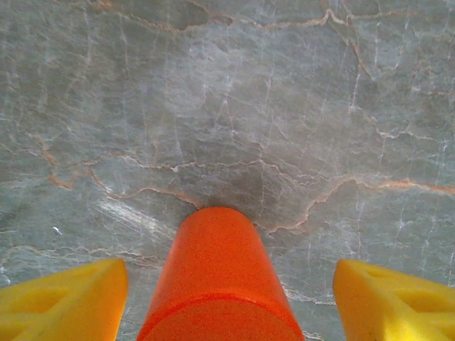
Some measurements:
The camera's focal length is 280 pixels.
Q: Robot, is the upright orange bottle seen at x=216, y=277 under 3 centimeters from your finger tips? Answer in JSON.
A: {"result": true}
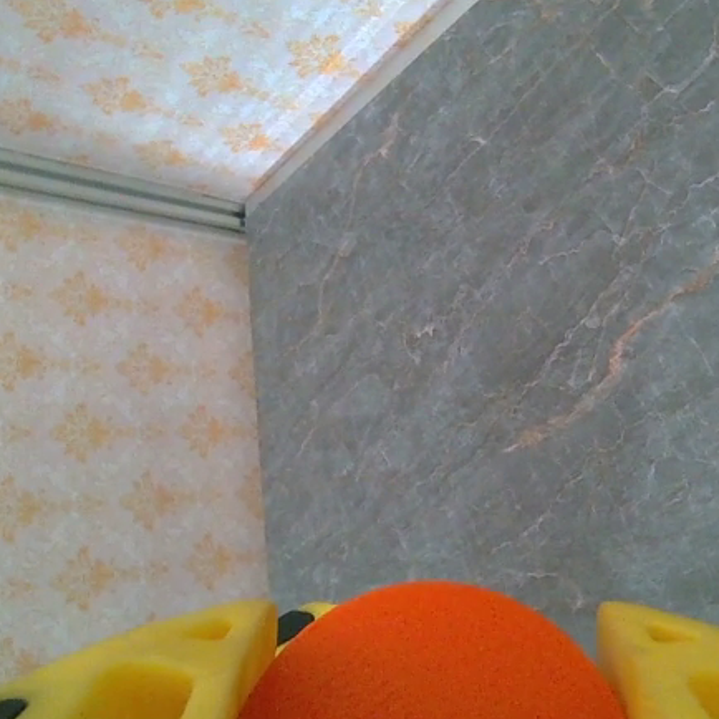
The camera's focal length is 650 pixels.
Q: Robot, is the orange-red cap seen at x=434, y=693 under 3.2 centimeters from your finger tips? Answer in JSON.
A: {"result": true}
